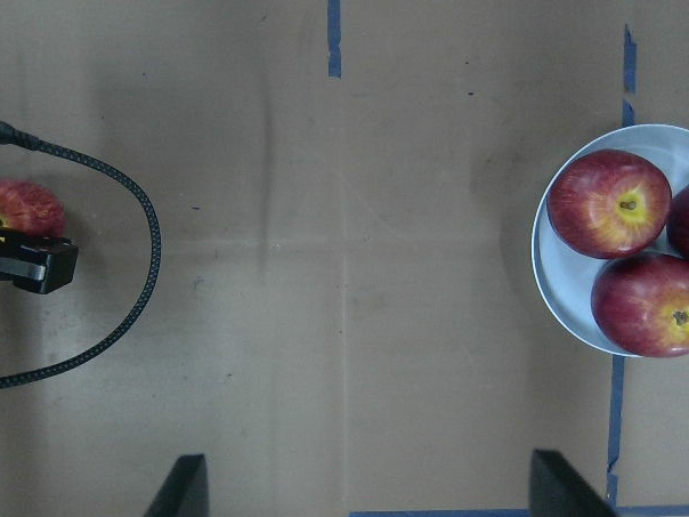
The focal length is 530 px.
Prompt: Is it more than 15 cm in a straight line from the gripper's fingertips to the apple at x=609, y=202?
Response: Yes.

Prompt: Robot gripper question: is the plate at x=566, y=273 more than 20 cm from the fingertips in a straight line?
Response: Yes.

